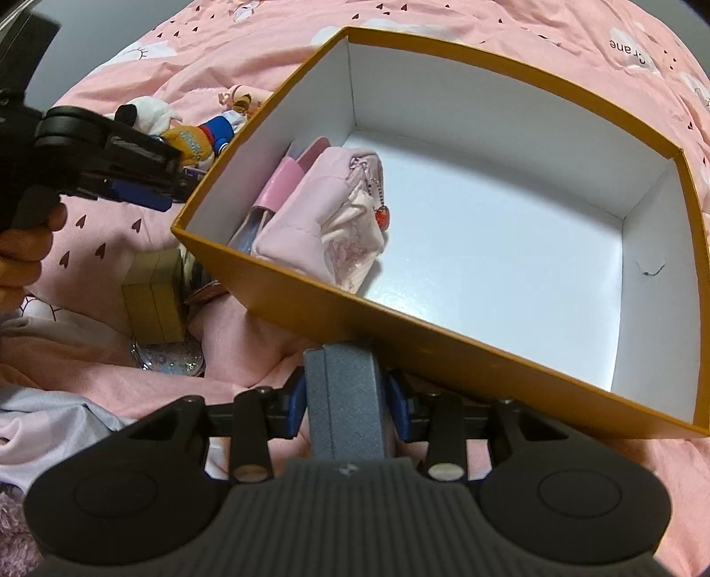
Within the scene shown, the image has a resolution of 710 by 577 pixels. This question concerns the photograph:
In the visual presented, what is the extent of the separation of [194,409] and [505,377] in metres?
0.12

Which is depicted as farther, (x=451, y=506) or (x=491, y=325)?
(x=491, y=325)

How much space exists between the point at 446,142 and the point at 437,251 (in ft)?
0.39

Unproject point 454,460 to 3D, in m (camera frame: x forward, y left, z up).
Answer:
(0.061, -0.022, -0.034)

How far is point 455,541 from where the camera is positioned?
38 millimetres

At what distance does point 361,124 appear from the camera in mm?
303

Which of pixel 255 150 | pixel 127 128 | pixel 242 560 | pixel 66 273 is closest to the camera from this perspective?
pixel 242 560

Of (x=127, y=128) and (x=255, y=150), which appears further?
(x=255, y=150)

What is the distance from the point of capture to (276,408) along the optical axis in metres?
0.10

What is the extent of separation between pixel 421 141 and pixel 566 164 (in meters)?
0.14

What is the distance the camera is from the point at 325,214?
165 mm

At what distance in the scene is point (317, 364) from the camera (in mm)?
129

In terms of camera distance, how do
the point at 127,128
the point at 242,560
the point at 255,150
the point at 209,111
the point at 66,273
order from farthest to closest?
the point at 209,111, the point at 66,273, the point at 255,150, the point at 127,128, the point at 242,560

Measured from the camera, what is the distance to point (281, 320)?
0.21m

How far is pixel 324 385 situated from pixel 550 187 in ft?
0.92

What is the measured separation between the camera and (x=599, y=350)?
21.0 cm

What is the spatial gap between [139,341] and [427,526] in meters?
0.28

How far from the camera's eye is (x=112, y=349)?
240 mm

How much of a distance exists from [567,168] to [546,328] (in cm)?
14.8

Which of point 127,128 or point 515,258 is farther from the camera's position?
point 515,258

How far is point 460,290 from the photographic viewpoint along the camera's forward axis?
0.786 ft

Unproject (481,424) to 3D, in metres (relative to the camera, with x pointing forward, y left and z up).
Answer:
(0.085, -0.038, -0.037)

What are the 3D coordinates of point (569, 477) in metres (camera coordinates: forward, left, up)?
(0.047, -0.043, -0.036)
